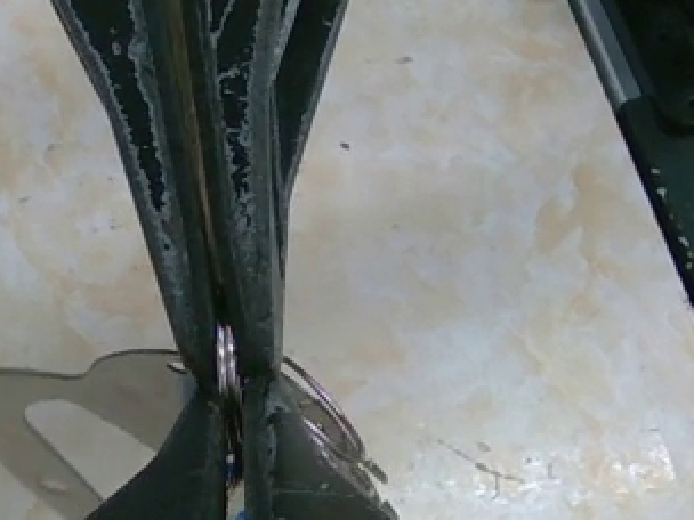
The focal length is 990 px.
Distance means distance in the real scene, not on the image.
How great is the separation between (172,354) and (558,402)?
143 mm

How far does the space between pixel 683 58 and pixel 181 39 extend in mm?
380

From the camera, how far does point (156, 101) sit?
0.386 ft

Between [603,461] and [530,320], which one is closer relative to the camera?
[603,461]

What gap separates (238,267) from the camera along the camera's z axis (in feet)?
0.409

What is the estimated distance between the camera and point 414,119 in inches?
17.39

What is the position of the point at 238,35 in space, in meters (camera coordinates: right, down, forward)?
(-0.013, -0.026, 0.115)

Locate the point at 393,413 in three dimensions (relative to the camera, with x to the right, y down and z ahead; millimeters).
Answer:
(16, 56, 365)

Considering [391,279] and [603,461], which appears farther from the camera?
[391,279]

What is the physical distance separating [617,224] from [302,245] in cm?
12.9

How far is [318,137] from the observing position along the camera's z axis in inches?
17.05

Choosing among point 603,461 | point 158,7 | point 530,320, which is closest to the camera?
point 158,7

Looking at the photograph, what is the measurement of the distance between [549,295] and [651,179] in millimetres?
77

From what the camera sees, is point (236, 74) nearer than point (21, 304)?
Yes

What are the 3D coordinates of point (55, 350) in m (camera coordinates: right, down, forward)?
(-0.112, 0.035, 0.369)

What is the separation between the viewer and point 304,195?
0.416 metres

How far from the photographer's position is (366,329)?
0.383 meters

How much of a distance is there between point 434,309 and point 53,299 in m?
0.150

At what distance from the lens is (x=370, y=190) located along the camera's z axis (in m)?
0.419

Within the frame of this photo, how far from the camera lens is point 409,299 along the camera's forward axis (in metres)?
0.392

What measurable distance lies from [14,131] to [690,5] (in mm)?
309

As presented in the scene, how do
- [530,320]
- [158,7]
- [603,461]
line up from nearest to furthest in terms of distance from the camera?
1. [158,7]
2. [603,461]
3. [530,320]

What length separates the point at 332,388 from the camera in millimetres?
369
